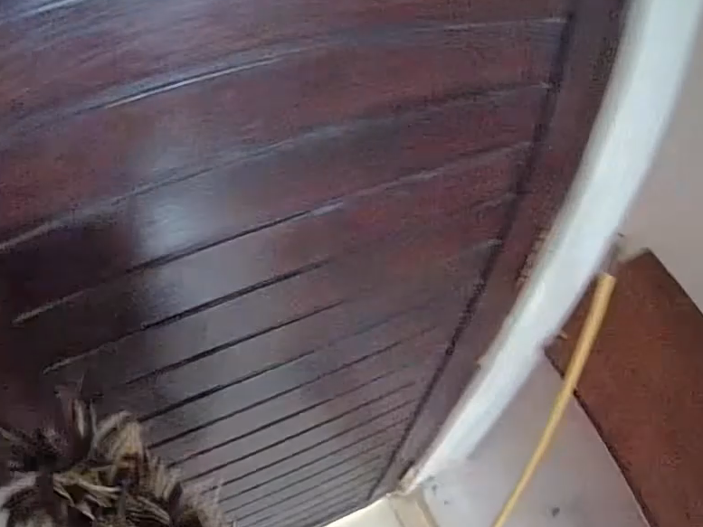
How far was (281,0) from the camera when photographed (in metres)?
0.361

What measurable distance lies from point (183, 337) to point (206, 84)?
29.5 centimetres

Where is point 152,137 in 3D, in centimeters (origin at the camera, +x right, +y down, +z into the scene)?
(-13.8, -9.5, 38.1)

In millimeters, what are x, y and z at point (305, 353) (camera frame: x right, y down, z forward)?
(-59, 117, 722)

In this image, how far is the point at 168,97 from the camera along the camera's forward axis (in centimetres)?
36.7

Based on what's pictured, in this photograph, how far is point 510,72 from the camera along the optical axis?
564mm

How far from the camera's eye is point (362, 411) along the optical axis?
99.3 cm

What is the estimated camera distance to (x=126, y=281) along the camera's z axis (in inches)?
18.18

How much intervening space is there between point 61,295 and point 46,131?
16.5cm

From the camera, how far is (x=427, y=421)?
1.259 metres

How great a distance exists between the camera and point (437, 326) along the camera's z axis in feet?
2.935

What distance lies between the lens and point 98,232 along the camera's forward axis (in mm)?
405

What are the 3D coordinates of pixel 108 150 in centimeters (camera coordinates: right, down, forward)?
(-16.6, -8.5, 36.5)

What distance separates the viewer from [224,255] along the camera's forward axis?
51.1 centimetres
